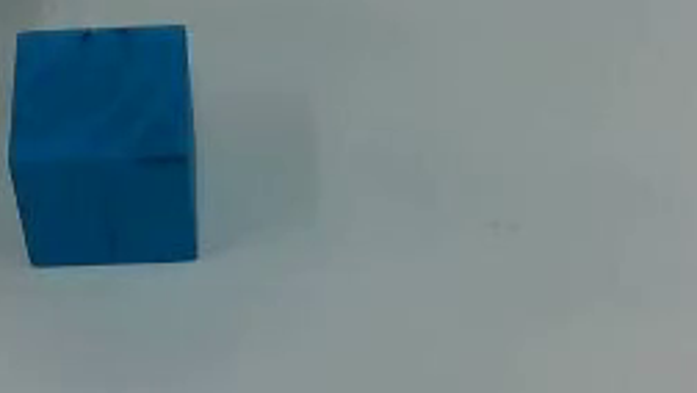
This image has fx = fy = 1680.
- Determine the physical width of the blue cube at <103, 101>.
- 4.9 centimetres wide.
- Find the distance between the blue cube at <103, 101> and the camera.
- Approximately 46.2 centimetres.
